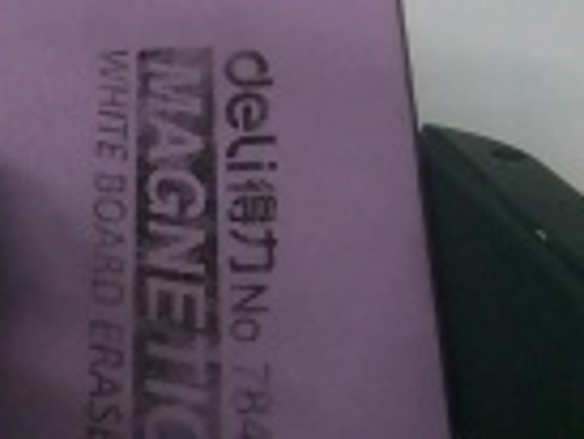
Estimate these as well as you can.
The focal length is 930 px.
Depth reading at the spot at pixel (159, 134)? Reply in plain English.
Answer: That's 9.0 centimeters.
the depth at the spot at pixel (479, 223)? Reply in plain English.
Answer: 8.5 centimeters from the camera.
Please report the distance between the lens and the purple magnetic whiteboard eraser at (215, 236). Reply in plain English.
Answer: The camera is 8.7 centimeters from the purple magnetic whiteboard eraser at (215, 236).
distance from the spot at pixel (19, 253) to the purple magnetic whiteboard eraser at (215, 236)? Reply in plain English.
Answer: My estimate is 1.9 centimeters.
